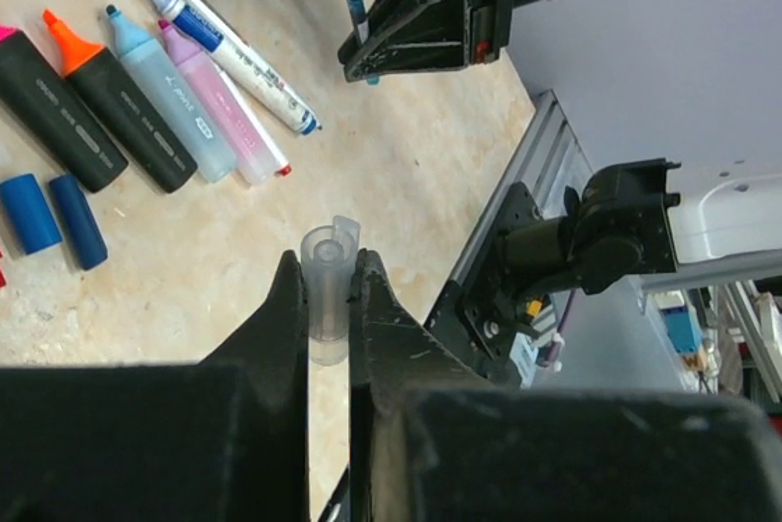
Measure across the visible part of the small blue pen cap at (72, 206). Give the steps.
Actual span: about 4.1 cm
Edge pixels: (60, 176), (96, 264)
Span in the image = sqrt((96 - 60)^2 + (264 - 176)^2) = 95 px
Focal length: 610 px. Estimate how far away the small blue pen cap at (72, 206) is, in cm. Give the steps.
Depth = focal length * actual span / span in the image = 610 * 4.1 / 95 = 26.3 cm
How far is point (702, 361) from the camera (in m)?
0.86
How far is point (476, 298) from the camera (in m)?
0.49
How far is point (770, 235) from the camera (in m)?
0.41
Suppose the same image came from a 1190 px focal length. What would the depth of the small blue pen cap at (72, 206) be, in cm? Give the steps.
Depth = focal length * actual span / span in the image = 1190 * 4.1 / 95 = 51.4 cm
